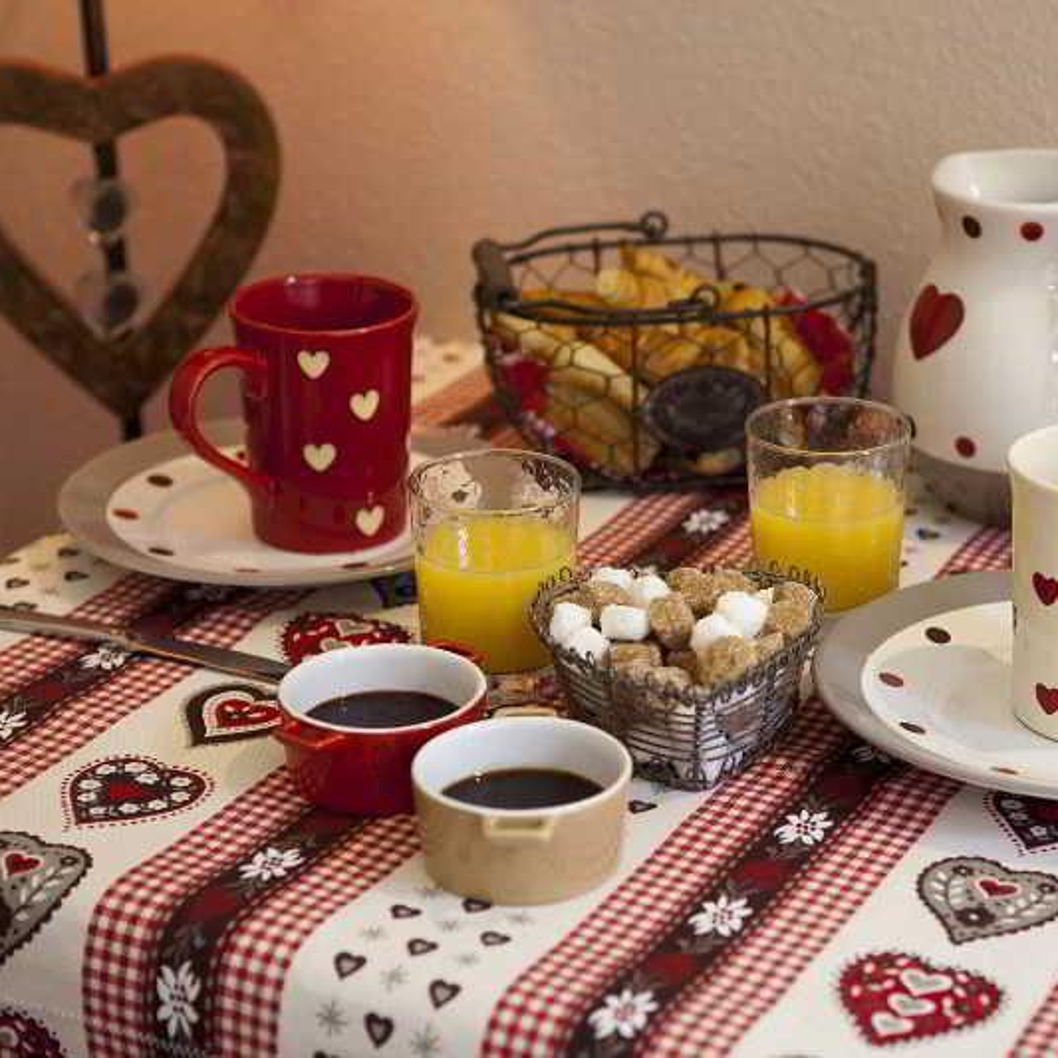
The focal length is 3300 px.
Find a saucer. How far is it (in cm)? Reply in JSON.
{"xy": [981, 741], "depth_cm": 126.8}
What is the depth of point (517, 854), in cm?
117.0
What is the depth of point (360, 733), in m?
1.221
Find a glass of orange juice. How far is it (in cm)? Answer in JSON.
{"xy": [491, 548], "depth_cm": 134.9}
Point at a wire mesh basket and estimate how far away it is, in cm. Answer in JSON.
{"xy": [667, 340], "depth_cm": 150.8}
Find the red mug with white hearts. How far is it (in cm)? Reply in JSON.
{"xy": [314, 407], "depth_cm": 141.5}
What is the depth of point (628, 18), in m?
1.688
